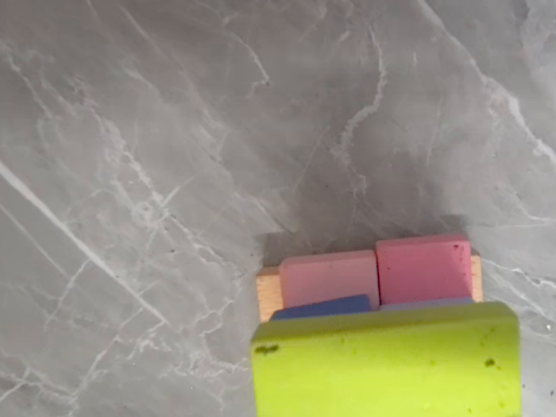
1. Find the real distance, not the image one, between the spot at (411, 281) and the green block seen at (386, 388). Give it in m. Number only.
0.048
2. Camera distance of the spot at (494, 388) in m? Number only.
0.111
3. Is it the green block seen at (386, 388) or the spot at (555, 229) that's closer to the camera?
green block seen at (386, 388)
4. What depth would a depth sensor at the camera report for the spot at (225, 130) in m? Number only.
0.192
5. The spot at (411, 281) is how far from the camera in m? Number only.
0.156
